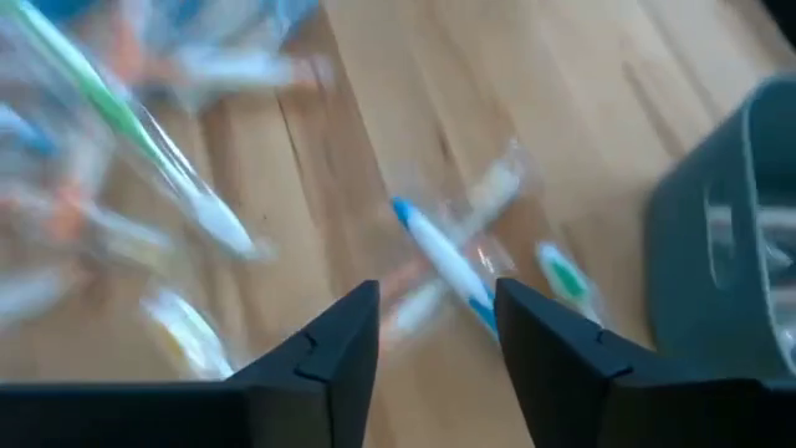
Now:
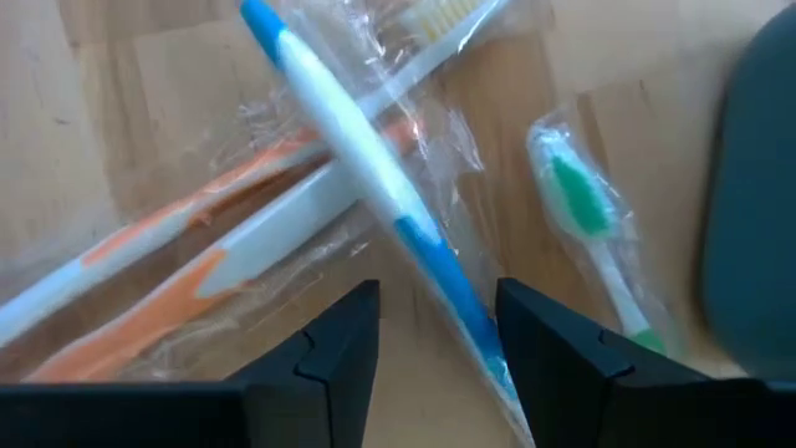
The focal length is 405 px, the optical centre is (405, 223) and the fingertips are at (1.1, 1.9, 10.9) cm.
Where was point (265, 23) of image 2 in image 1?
[401, 207]
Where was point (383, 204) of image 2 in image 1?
[464, 291]
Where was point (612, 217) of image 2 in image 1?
[586, 286]
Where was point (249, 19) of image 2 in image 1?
[394, 206]
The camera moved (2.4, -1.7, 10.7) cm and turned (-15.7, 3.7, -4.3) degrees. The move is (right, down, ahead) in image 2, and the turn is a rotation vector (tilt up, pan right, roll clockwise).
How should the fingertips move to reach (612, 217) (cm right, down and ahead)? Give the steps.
Match in image 1: (586, 286)
Lens distortion: small
Without the rotation = (586, 286) rotated by (15.7, -3.7, 4.3) degrees = (553, 186)
Disparity in x = 553 − 612 = -59 px
Pixels from centre = 553 − 405 = 148 px
Depth = (focal length × move right − pixels from centre × move ahead) ÷ disparity = (405 × 2.4 − 148 × 10.7) ÷ (-59) = (972 − 1583.6) ÷ (-59) = -611.6 ÷ (-59) = 10.4 cm
Right of the camera = (x − centre x) × depth ÷ focal length = (612 − 405) × 10.4 ÷ 405 = 5.3 cm
Down from the camera = (y − centre y) × depth ÷ focal length = (217 − 223) × 10.4 ÷ 405 = -0.2 cm
From the fingertips = (right, down, depth) − fingertips = (5.3, -0.2, 10.4) − (1.1, 1.9, 10.9) = (4.2, -2.1, -0.5) cm
Between the fingers? no
